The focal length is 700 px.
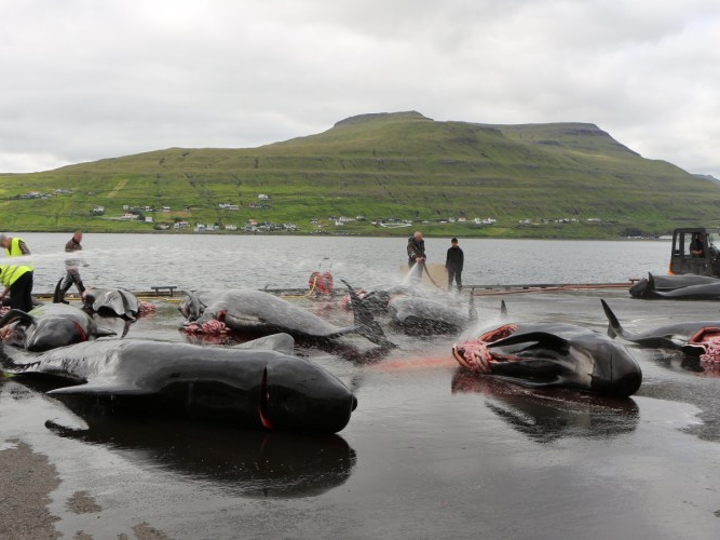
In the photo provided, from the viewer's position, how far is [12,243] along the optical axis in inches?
719

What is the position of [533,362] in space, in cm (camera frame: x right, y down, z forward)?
(284, 151, 1140)

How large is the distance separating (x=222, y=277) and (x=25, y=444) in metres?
53.0

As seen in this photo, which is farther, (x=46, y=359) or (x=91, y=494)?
(x=46, y=359)

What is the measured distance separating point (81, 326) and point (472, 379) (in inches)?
299

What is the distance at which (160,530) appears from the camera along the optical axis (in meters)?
5.48

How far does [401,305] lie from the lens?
57.9 ft

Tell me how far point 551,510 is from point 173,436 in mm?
4354

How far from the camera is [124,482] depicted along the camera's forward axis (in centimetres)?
656

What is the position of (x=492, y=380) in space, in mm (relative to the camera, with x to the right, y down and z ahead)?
(2230, 1860, 11726)

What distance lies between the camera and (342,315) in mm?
20996

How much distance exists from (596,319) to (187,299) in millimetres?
12200

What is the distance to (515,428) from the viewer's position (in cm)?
871

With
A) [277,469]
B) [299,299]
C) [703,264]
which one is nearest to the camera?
[277,469]

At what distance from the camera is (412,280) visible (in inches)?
1056

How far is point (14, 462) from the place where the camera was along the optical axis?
7.08 m

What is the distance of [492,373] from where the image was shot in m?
12.1

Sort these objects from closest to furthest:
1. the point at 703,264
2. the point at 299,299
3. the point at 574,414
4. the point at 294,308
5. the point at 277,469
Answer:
the point at 277,469, the point at 574,414, the point at 294,308, the point at 299,299, the point at 703,264

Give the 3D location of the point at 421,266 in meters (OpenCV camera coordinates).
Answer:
(2.50, -0.15, 28.29)

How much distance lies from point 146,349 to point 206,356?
1.16m

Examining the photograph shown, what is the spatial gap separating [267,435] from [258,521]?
2405mm

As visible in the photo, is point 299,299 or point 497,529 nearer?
point 497,529

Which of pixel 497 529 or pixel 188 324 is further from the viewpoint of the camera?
pixel 188 324
